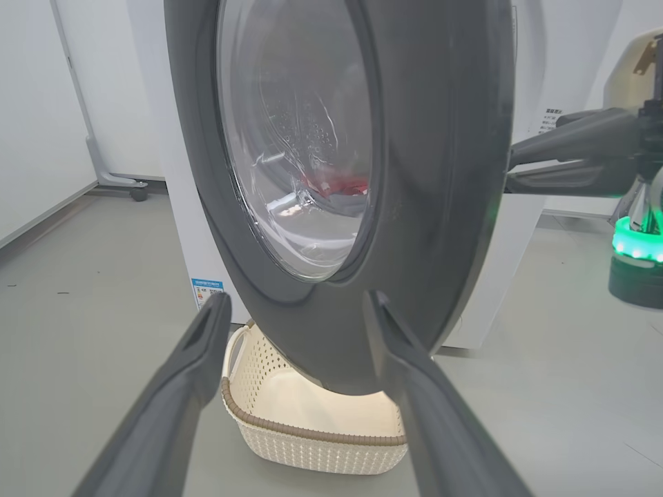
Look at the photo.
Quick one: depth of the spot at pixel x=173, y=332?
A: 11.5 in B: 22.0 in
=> B
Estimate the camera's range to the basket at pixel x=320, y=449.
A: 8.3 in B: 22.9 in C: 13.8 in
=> C
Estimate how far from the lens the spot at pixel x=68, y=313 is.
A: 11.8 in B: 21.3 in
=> B
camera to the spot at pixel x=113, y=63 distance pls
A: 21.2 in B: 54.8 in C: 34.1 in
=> C
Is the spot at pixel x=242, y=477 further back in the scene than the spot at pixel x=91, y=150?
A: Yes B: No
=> B
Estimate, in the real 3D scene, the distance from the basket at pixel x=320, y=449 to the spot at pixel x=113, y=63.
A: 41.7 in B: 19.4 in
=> A
